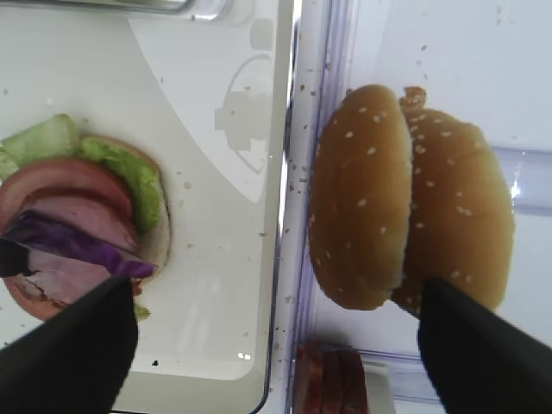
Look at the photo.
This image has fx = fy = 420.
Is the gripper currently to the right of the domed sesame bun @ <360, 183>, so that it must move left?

No.

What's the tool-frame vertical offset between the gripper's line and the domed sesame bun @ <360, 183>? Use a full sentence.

In tool coordinates, the vertical delta from the gripper's pointing axis to the domed sesame bun @ <360, 183> is 3cm up.

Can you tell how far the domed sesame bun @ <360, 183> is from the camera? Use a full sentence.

Measured from the camera, the domed sesame bun @ <360, 183> is 14cm away.

